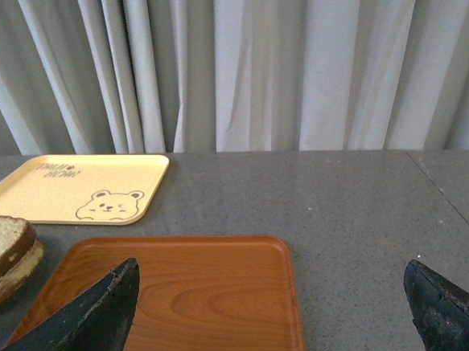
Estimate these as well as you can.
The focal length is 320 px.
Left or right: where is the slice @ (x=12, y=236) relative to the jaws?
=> left
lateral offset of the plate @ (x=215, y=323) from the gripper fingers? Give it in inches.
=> 1.6 inches to the left
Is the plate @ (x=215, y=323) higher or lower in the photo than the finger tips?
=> lower
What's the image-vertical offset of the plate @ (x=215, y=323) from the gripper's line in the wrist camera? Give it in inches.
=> 9.0 inches down
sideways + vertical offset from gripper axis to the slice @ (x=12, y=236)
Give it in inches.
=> 11.0 inches to the left, then 6.1 inches down
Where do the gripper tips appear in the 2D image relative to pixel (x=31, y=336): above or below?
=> above
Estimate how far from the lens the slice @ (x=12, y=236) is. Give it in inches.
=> 14.5 inches
